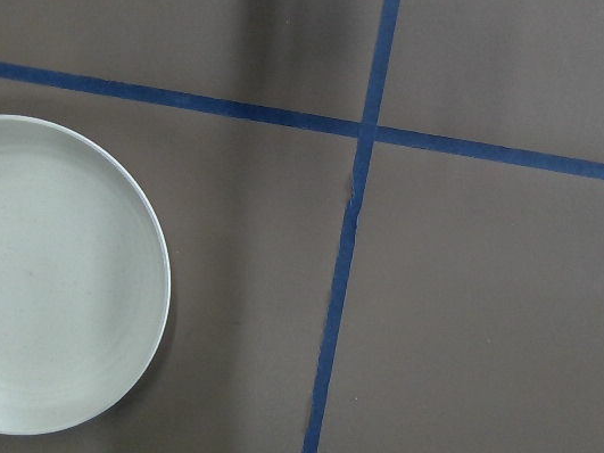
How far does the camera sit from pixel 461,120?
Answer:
about 335 mm
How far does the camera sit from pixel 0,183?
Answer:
about 344 mm
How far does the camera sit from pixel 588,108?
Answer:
about 332 mm
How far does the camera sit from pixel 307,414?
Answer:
about 363 mm
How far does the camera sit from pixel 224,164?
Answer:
about 343 mm
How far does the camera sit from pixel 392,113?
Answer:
about 336 mm
